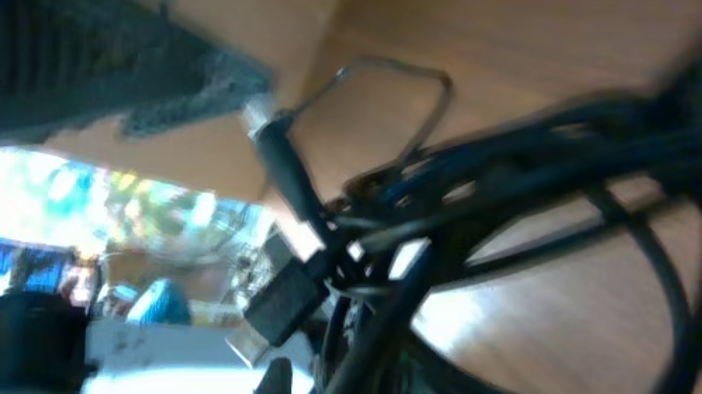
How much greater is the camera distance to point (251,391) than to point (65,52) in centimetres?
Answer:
28.1 cm more distance.
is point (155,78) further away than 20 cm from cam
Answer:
Nope.
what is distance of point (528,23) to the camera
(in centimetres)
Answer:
Around 52.1 cm.
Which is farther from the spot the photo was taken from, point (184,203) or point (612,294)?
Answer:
Point (184,203) is the farther one.
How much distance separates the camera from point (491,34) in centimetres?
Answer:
Around 55.9 cm.
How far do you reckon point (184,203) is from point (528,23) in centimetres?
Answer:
approx 236.0 cm
